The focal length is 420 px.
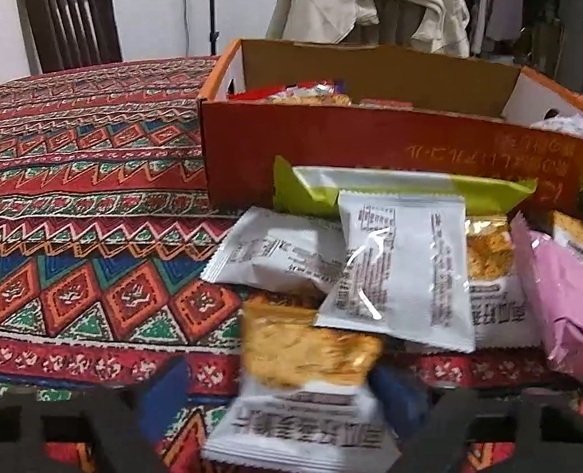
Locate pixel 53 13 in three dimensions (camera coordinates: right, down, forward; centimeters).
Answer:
(-50.8, -49.3, 72.0)

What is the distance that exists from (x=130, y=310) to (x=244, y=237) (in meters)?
0.072

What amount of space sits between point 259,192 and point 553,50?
4.123 meters

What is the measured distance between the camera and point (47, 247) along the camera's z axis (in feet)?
0.744

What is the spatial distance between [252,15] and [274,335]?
6.014 feet

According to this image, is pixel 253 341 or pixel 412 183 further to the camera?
pixel 412 183

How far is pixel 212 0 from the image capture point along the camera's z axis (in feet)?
5.188

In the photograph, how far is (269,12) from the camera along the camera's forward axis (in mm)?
1689

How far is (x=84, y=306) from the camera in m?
0.192

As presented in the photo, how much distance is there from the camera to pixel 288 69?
1.395 feet

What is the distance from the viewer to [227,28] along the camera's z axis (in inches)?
65.93

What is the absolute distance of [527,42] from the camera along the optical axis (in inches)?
125.56

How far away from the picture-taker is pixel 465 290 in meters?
0.163

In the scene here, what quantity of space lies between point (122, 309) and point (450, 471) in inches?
6.66

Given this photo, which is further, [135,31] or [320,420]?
[135,31]

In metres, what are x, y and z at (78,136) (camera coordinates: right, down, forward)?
(-0.204, -0.099, 0.366)

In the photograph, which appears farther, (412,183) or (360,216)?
(412,183)

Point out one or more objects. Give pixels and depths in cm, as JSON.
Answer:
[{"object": "orange cardboard box", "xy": [342, 140], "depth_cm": 23.5}, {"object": "white-and-gold cracker packet", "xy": [303, 395], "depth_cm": 13.2}, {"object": "pink packet", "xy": [581, 315], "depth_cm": 14.5}]
